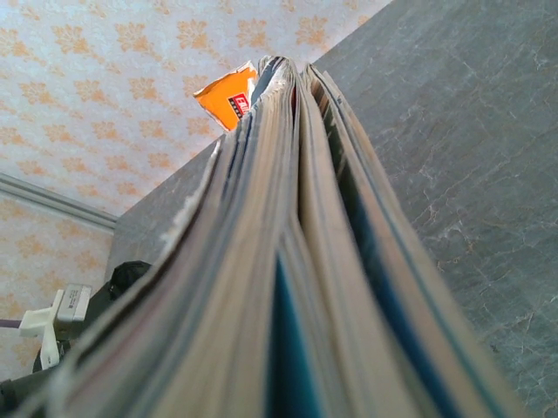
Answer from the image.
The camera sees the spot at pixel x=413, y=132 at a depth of 38.2 centimeters.
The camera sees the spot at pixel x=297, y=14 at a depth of 52.1 centimeters.
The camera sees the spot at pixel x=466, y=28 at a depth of 38.9 centimeters.
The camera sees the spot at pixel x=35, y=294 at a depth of 72.6 centimeters.
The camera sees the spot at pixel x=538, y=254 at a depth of 26.2 centimeters.
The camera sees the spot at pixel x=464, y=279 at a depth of 29.0 centimeters.
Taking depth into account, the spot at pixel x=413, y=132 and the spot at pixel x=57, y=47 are 55.3 centimeters apart.
